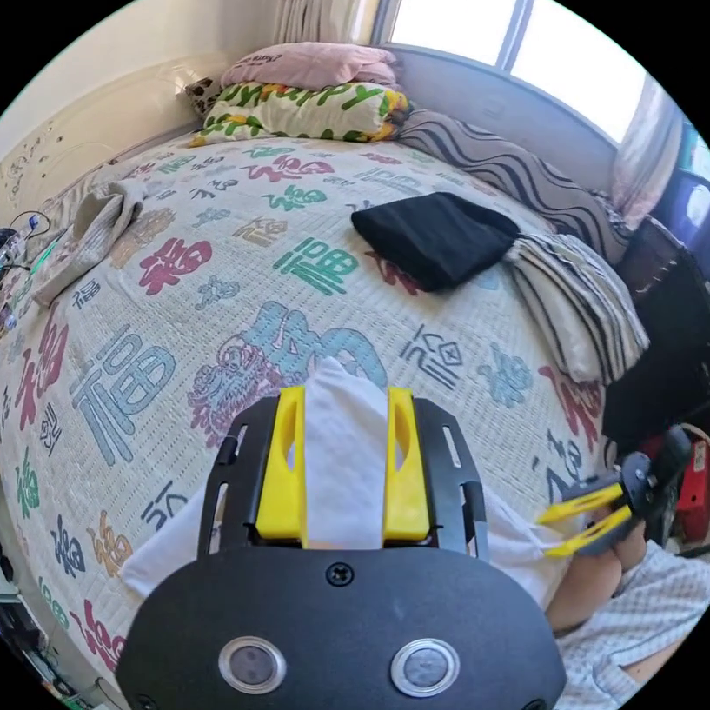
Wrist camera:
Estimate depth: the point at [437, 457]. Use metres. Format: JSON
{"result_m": 0.079}
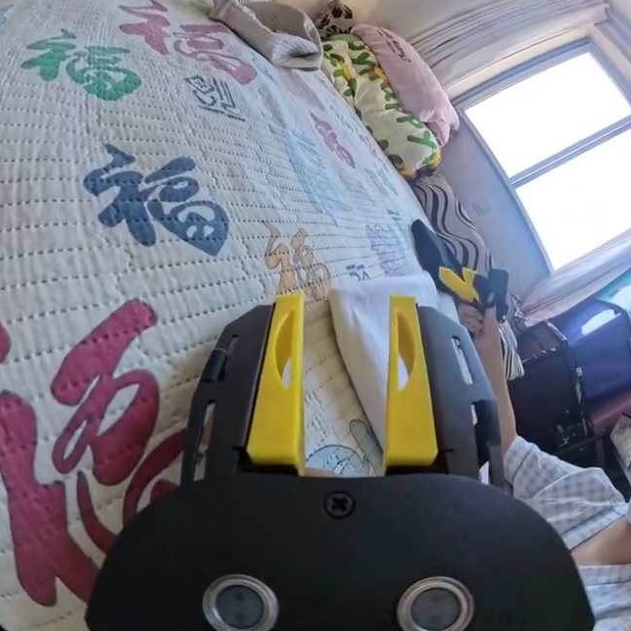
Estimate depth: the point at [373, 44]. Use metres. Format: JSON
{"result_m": 1.076}
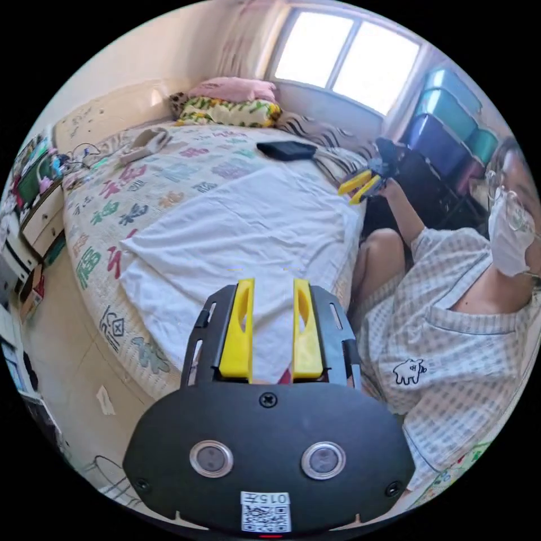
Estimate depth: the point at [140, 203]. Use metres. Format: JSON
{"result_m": 0.325}
